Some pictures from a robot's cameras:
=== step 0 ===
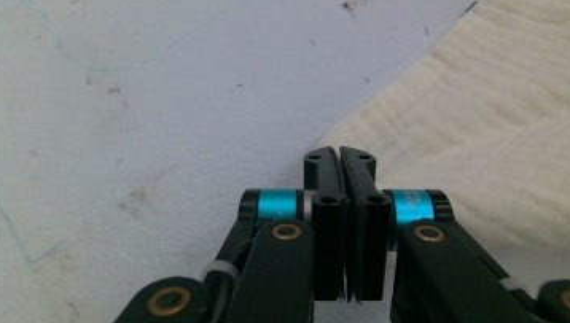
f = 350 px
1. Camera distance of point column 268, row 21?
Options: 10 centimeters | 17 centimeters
17 centimeters
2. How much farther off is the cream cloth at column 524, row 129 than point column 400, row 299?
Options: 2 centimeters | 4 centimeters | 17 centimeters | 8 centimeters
4 centimeters
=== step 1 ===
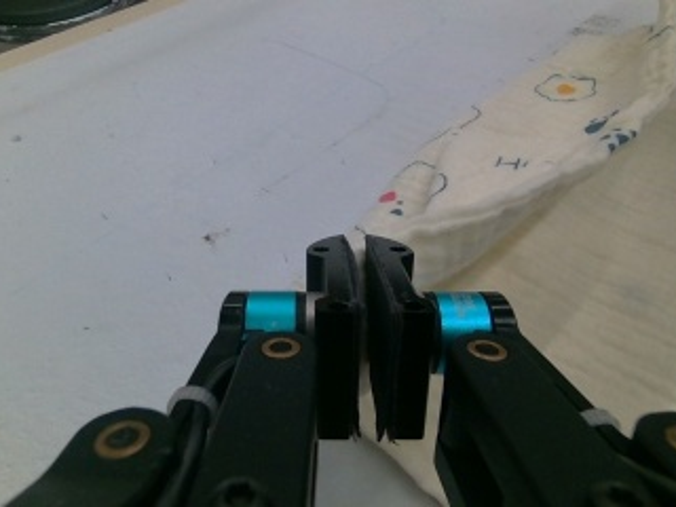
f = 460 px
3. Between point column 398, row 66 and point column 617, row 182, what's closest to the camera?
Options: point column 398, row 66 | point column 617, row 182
point column 617, row 182
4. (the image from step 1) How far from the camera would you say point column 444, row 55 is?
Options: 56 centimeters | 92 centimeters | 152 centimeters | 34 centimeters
34 centimeters
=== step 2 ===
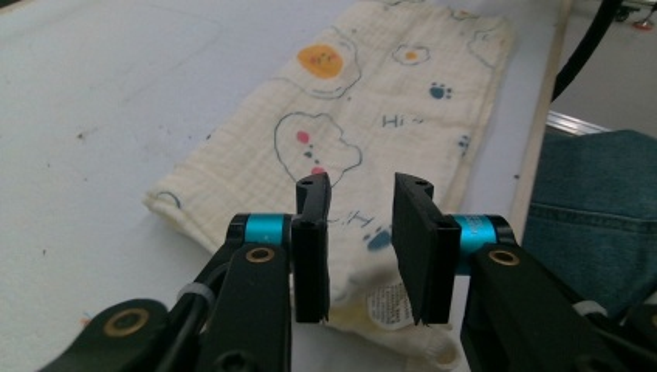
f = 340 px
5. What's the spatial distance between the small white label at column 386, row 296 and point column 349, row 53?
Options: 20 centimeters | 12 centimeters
20 centimeters
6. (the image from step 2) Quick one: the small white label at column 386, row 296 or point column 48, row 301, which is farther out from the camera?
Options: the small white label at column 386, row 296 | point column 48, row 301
point column 48, row 301
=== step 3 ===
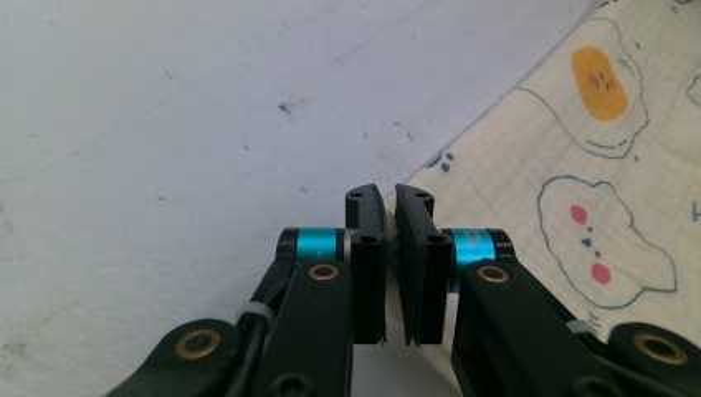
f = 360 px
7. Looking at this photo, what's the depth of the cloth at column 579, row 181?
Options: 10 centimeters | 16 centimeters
16 centimeters
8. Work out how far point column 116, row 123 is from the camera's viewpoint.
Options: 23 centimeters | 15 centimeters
15 centimeters
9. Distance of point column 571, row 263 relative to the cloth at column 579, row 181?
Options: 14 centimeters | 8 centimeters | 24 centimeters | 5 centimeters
5 centimeters
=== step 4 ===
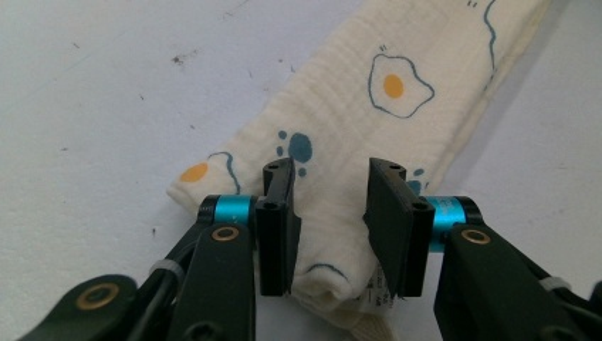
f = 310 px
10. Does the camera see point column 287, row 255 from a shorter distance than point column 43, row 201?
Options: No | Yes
Yes
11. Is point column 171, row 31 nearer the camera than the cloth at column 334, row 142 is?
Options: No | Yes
No
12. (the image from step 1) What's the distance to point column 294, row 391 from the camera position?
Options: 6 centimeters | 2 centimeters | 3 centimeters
6 centimeters
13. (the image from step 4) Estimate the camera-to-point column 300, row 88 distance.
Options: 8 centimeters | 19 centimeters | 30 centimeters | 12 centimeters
12 centimeters
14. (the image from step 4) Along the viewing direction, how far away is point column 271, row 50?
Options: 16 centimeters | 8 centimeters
16 centimeters
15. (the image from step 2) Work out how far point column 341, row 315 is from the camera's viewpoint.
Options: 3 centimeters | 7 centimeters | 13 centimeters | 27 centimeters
13 centimeters
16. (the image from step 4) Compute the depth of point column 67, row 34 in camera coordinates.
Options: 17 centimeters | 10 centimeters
17 centimeters
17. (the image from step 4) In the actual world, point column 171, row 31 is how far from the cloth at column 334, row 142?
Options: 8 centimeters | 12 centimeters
12 centimeters
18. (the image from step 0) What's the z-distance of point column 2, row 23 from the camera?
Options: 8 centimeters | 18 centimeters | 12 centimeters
18 centimeters
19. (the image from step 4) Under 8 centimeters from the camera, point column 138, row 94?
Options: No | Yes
No
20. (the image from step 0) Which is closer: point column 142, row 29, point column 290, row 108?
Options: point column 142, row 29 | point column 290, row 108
point column 290, row 108
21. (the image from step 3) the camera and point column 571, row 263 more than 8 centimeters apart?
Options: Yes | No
Yes
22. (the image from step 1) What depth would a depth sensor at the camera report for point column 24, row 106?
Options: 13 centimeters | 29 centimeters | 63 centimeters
29 centimeters
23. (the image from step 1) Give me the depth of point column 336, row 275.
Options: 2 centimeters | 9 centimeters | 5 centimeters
9 centimeters
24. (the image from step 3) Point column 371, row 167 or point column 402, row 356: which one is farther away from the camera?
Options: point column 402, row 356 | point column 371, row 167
point column 371, row 167
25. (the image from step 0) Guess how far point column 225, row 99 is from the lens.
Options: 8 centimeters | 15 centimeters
15 centimeters
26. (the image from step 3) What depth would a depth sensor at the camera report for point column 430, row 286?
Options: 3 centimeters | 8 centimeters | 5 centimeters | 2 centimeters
8 centimeters
